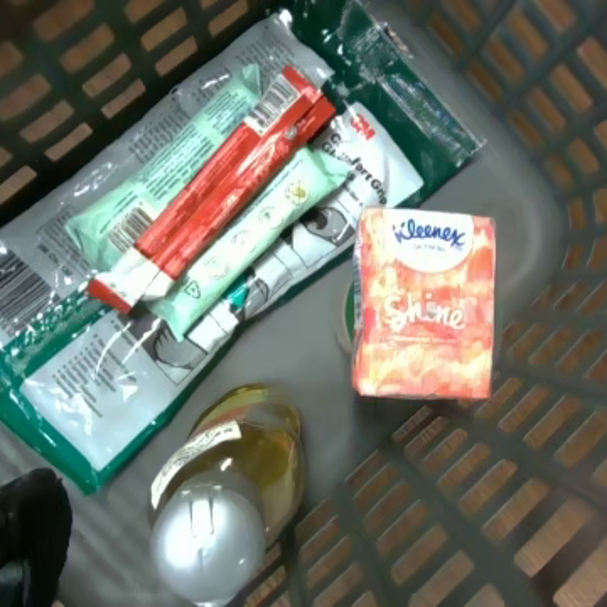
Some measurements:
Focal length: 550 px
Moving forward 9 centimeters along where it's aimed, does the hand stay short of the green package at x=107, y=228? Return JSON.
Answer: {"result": true}
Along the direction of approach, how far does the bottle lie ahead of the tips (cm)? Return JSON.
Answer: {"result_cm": 4.5}
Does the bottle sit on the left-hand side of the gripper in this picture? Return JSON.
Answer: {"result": true}
